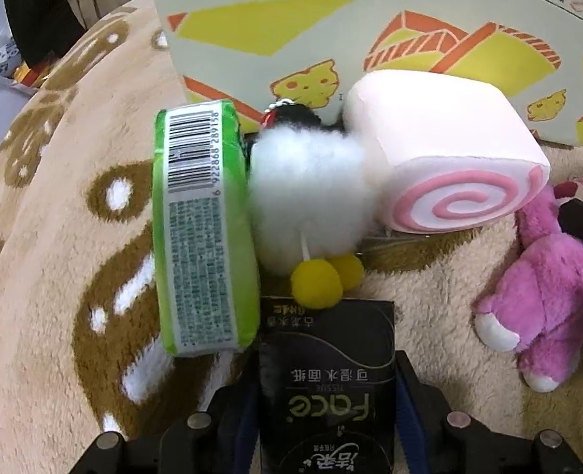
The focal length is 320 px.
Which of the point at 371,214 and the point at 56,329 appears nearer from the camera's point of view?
the point at 371,214

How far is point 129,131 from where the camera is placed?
0.166 meters

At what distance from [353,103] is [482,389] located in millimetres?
129

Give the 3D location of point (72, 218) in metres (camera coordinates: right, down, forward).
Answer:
(-0.124, -0.015, 0.149)

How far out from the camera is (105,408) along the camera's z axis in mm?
113

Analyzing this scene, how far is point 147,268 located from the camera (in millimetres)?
132

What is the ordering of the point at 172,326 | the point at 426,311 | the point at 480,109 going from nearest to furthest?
the point at 172,326 < the point at 480,109 < the point at 426,311

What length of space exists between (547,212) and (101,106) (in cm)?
27.8

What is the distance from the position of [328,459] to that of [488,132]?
0.126m

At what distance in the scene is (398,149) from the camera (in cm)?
9.3

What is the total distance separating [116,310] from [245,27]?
127 millimetres

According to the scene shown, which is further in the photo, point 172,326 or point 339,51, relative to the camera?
point 339,51

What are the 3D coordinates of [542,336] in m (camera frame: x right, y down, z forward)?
(0.107, 0.039, 0.100)

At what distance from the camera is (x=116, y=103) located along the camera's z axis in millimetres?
183

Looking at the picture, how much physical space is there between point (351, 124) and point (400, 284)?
6.9 centimetres

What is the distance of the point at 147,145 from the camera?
0.159 m

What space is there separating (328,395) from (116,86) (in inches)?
9.47

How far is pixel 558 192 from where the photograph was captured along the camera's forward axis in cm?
12.2

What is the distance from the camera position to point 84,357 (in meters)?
0.123

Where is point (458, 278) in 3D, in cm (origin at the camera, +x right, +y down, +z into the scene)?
(7.4, 1.7, 12.7)

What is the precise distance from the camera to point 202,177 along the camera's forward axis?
0.089 metres

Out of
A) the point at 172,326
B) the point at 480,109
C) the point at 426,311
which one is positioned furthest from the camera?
the point at 426,311

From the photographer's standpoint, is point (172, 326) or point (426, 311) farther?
point (426, 311)
